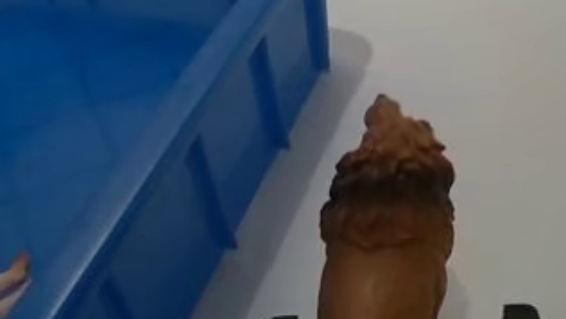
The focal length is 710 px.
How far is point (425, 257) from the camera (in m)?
0.169
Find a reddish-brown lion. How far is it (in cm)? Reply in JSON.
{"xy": [385, 246], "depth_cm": 16.6}
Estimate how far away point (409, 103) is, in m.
0.284
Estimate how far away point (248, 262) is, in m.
0.231
